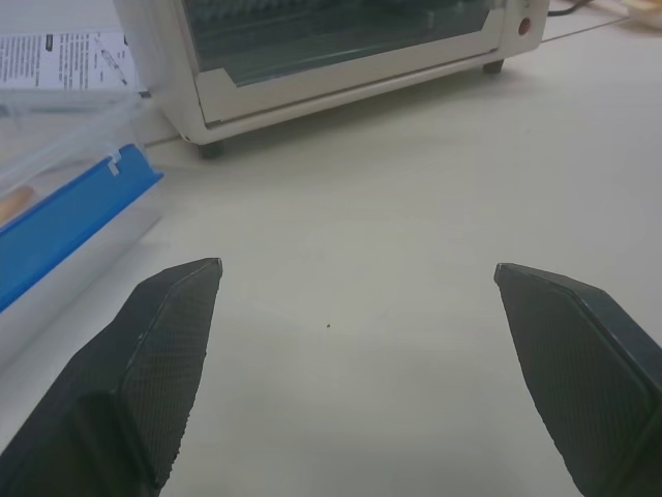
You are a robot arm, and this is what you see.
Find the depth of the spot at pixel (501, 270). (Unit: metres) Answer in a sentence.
Relative to the camera, the spot at pixel (501, 270) sits at a depth of 0.103 m.
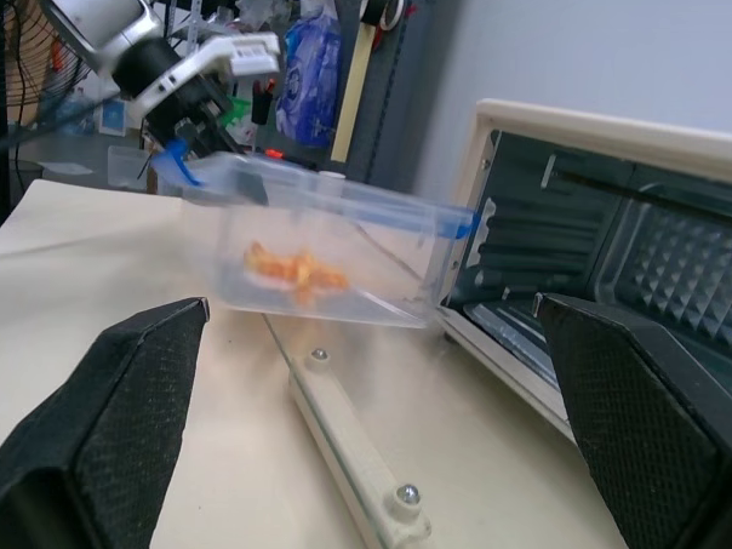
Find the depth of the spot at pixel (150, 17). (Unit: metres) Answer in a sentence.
Relative to the camera, the spot at pixel (150, 17) sits at a depth of 0.333 m.
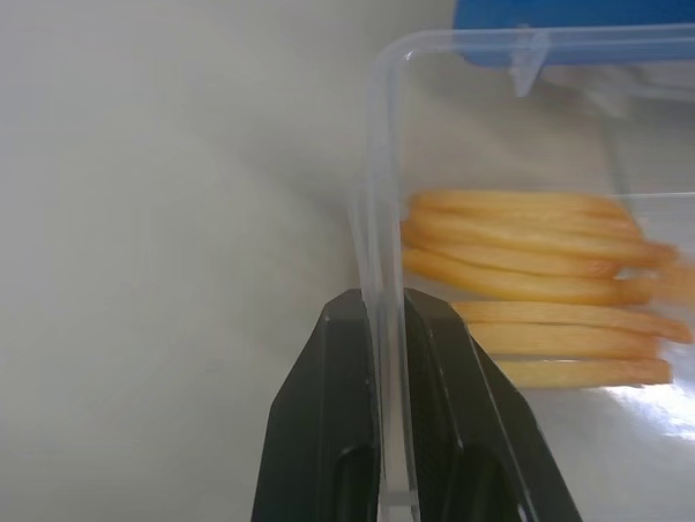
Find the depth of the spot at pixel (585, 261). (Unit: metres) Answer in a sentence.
Relative to the camera, the spot at pixel (585, 261) sits at a depth of 0.115 m.
